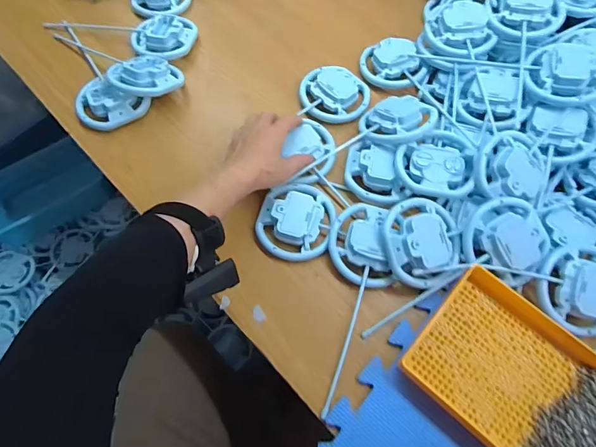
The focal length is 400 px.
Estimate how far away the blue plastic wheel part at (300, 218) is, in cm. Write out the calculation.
Opposite edges: (256, 220), (334, 220)
True size ≈ 9.9 cm
Size in pixels = 334 − 256 = 78 px
Distance = focal length × true size ÷ size in pixels = 400 × 9.9 ÷ 78 = 50.8 cm
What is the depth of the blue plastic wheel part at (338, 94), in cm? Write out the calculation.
Opposite edges: (298, 94), (370, 94)
True size ≈ 10.7 cm
Size in pixels = 370 − 298 = 72 px
Distance = focal length × true size ÷ size in pixels = 400 × 10.7 ÷ 72 = 59.4 cm
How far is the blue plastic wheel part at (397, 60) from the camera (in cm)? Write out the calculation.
Opposite edges: (358, 67), (427, 68)
True size ≈ 10.6 cm
Size in pixels = √((427 − 358)² + (68 − 67)²) = 69 px
Distance = focal length × true size ÷ size in pixels = 400 × 10.6 ÷ 69 = 61.4 cm
